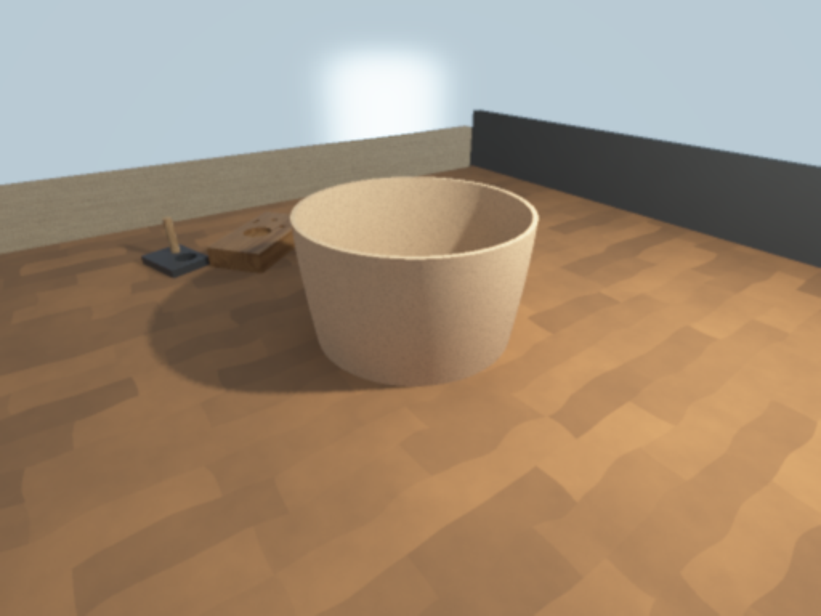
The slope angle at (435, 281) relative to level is 87 deg.
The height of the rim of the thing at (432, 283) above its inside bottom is 120mm.
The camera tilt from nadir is 60 deg.
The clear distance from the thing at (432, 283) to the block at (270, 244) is 123mm.
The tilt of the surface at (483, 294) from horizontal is 85 deg.
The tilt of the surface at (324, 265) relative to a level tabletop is 87 deg.
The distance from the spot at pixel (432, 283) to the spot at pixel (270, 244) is 332mm.
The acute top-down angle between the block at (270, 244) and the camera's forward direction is 16 deg.
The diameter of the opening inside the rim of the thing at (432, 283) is 211mm.
